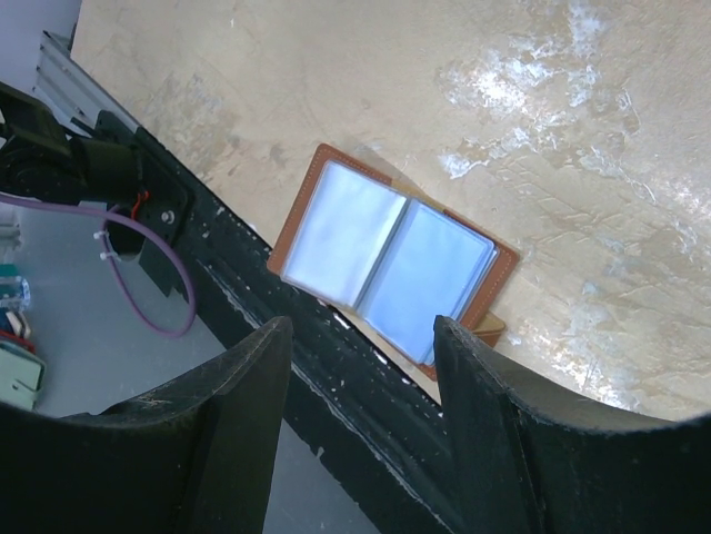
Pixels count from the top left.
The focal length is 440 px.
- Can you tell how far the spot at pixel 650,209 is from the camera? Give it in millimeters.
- The camera is 226 millimeters from the spot at pixel 650,209.
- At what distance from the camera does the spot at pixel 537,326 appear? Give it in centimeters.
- It's 26.2 centimeters away.
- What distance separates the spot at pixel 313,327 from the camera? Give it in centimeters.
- It's 35.7 centimeters away.
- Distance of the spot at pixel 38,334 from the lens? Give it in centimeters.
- About 65.5 centimeters.
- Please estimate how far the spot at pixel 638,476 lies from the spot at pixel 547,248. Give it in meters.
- Looks like 0.229 meters.
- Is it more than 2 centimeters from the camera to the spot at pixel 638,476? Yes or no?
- yes
